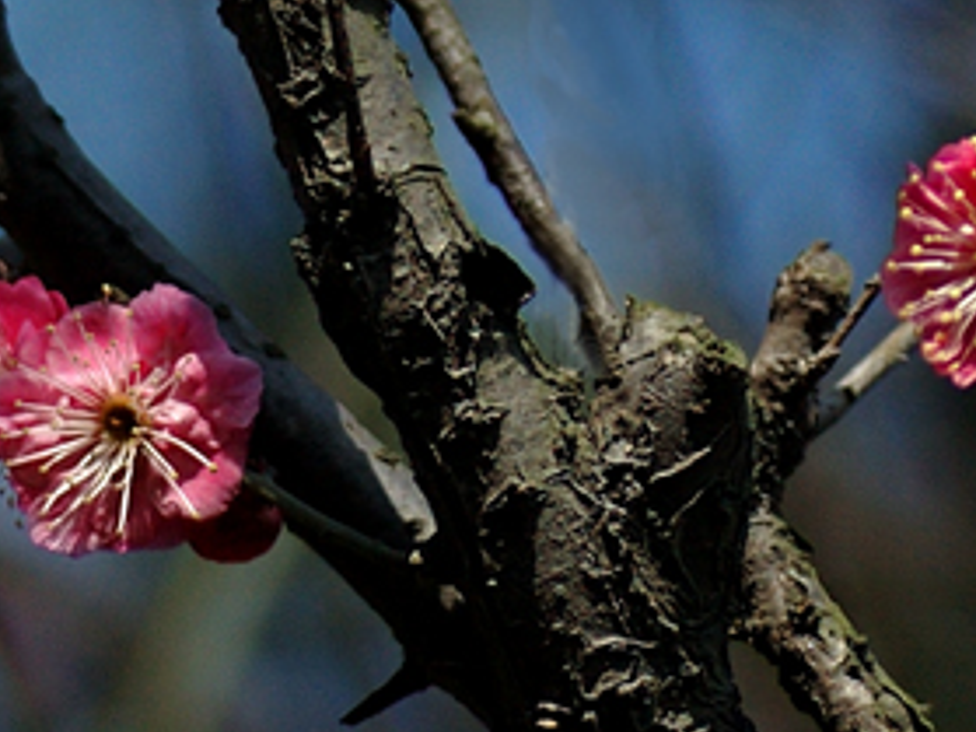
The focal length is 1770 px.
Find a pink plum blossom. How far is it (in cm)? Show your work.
Pixel: (124, 425)
Opposite edges: (15, 488), (246, 358)
Size in the image = √((246 − 15)² + (488 − 358)²) = 265 px
True size ≈ 2.3 cm
Distance from the camera = focal length × true size ÷ size in the image = 1770 × 2.3 ÷ 265 = 15.4 cm
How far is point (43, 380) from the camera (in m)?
0.152
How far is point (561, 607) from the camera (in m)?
0.146
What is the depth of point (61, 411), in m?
0.153
